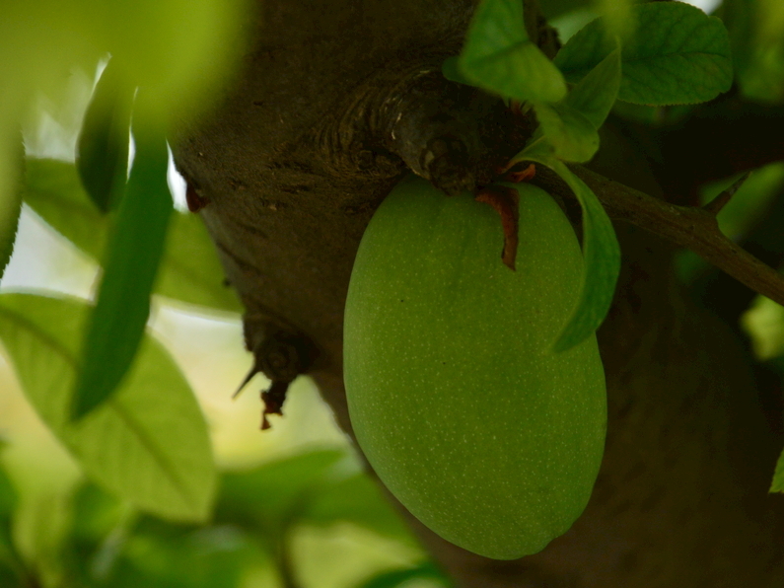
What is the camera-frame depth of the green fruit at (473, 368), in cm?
72.1
